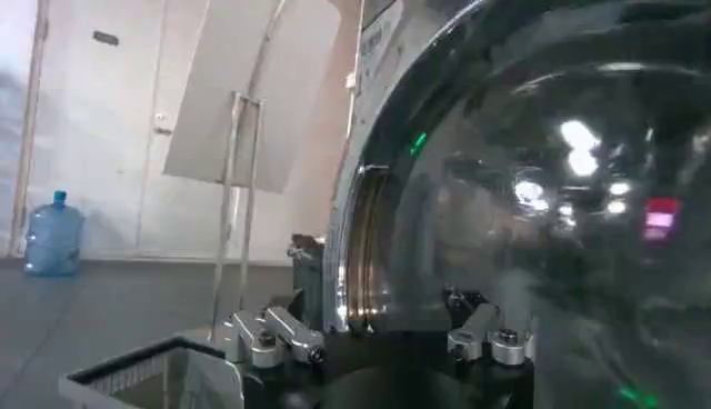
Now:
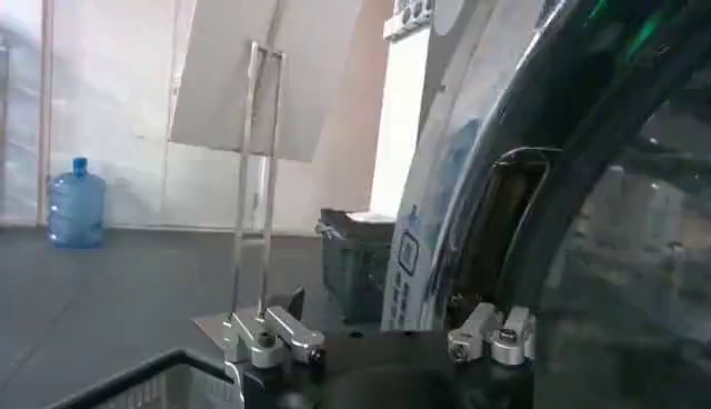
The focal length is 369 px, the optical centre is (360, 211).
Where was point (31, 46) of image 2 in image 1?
[18, 87]
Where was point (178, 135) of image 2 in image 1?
[170, 168]
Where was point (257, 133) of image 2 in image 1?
[238, 167]
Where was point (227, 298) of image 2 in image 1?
[207, 315]
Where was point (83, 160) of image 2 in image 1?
[64, 193]
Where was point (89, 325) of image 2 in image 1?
[79, 338]
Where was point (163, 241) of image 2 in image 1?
[139, 271]
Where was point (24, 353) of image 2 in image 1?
[24, 360]
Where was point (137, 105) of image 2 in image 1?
[117, 142]
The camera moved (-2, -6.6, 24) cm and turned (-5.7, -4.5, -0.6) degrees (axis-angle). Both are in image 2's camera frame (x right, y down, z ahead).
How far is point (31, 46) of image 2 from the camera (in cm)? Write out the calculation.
Match in image 1: (18, 87)
Lens distortion: small
Corrected for the turn = (18, 87) rotated by (5.7, 4.5, 0.6) degrees = (58, 51)
Disparity in x = 58 − 31 = 27 px
Pixels from centre = 58 − 360 = -302 px
Depth = (focal length × move right − pixels from centre × move ahead) / disparity = (369 × (-2) − (-302) × 24) / 27 = (-738 − (-7248)) / 27 = 6510 / 27 = 241.1 cm
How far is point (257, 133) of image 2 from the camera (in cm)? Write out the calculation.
Match in image 1: (238, 167)
Lens distortion: small
Corrected for the turn = (238, 167) rotated by (5.7, 4.5, 0.6) degrees = (268, 129)
Disparity in x = 268 − 257 = 11 px
Pixels from centre = 268 − 360 = -92 px
Depth = (focal length × move right − pixels from centre × move ahead) / disparity = (369 × (-2) − (-92) × 24) / 11 = (-738 − (-2208)) / 11 = 1470 / 11 = 133.6 cm
